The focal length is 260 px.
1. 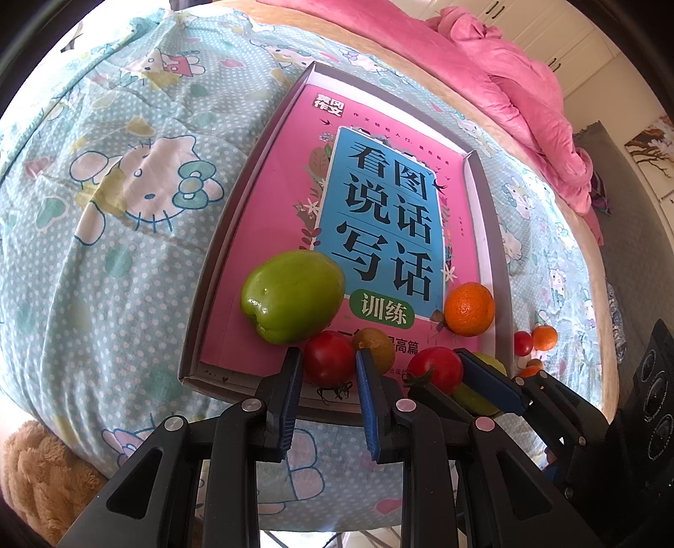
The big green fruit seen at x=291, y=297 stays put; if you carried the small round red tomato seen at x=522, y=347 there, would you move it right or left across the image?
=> left
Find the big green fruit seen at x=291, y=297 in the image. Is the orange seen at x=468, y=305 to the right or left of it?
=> right
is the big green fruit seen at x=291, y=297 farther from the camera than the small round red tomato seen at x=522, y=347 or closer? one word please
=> closer
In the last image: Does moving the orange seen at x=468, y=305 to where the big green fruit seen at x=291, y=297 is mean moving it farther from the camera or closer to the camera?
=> closer
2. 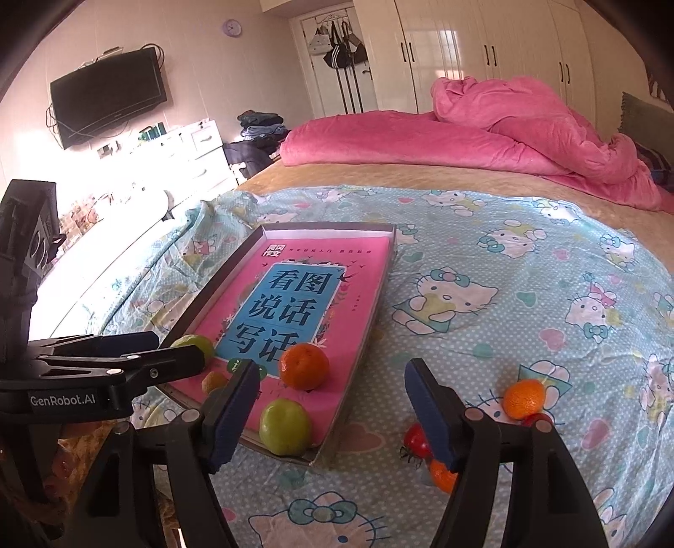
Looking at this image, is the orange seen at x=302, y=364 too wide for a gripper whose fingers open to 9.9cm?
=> No
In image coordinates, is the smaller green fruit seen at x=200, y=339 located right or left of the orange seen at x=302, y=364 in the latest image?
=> left
